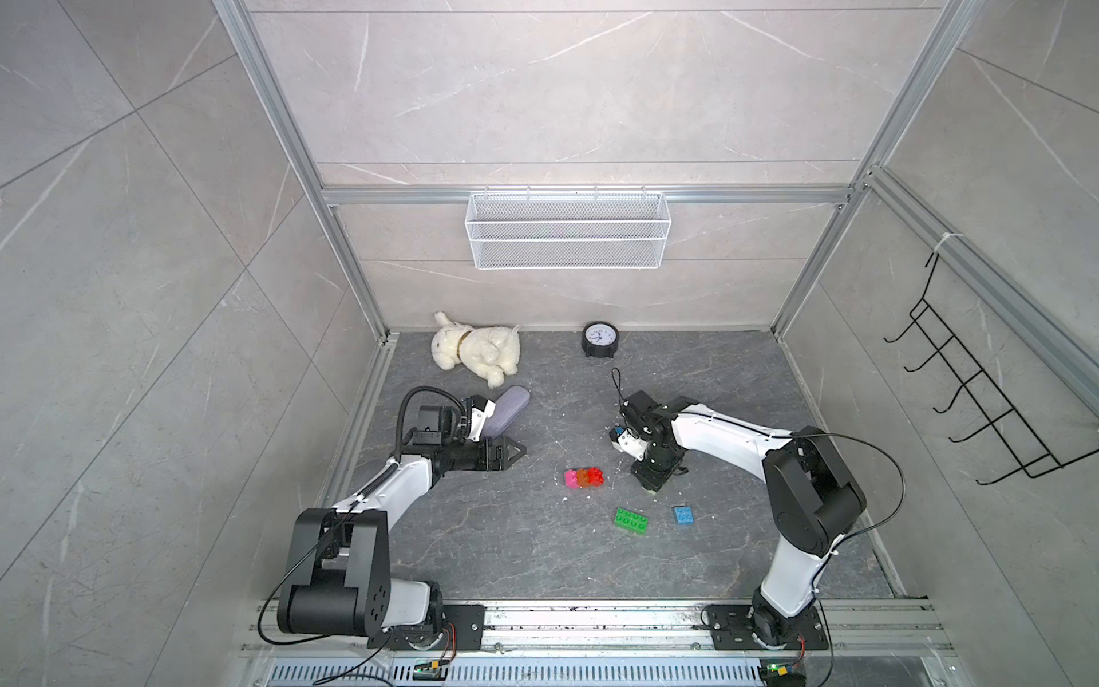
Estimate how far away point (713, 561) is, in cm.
82.8
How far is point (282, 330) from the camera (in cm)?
84.2
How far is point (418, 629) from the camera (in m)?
0.690
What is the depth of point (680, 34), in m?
0.720
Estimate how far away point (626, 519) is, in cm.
86.1
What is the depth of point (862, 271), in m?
0.949
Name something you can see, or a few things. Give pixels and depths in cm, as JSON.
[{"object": "red lego brick", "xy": [595, 477], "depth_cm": 90.8}, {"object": "pink lego brick", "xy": [570, 478], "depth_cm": 90.3}, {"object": "cream plush dog toy", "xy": [491, 352], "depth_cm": 103.2}, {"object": "black round clock", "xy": [600, 339], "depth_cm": 117.4}, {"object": "purple glasses case", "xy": [509, 401], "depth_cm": 103.7}, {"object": "aluminium mounting rail", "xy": [530, 644], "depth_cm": 74.4}]
